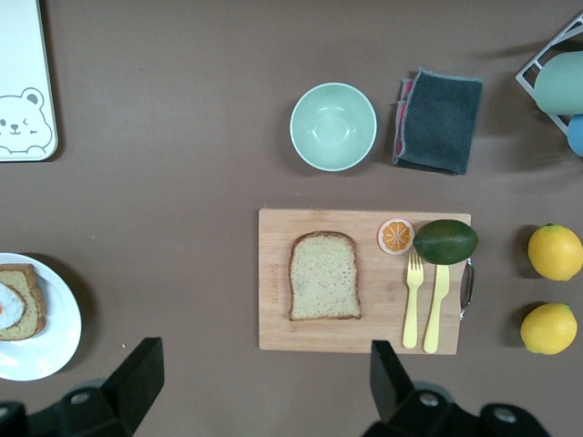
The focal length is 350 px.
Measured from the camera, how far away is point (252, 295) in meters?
0.591

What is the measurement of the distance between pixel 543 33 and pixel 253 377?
708 mm

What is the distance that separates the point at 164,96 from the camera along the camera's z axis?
543 millimetres

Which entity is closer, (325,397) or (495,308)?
(495,308)

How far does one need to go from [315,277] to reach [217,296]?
172mm

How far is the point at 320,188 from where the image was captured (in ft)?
1.831

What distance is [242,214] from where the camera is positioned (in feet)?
1.867

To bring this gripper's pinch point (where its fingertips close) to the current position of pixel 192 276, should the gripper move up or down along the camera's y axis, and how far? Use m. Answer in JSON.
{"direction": "down", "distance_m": 0.035}

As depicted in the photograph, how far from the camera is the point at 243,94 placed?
53.8cm

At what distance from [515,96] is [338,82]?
0.267 m

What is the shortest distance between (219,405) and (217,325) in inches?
6.06

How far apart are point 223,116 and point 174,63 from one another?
0.108 metres

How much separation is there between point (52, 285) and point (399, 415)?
64.5 cm

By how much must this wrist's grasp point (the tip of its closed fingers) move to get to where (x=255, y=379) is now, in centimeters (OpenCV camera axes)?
(-5.6, 22.0, 45.2)

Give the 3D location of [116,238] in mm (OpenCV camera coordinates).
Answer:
(-295, 30, 583)

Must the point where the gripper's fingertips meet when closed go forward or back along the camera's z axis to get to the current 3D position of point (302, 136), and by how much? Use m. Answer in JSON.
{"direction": "forward", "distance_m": 0.355}

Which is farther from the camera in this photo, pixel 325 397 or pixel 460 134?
pixel 325 397

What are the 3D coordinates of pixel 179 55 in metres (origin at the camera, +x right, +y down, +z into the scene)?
(-0.173, -0.249, 0.532)

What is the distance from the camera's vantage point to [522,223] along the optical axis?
0.555 m

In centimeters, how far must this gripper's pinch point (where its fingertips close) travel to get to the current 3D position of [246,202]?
41.6

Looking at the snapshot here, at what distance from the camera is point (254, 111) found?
1.777ft

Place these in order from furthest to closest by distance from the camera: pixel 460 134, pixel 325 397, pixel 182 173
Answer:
pixel 325 397 → pixel 182 173 → pixel 460 134

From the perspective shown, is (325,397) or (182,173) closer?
(182,173)

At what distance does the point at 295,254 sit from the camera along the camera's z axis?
21.67 inches

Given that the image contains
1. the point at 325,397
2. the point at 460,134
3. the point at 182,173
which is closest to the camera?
the point at 460,134

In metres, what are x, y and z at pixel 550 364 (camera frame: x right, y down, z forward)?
(0.435, 0.245, 0.591)

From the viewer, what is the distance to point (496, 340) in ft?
1.927
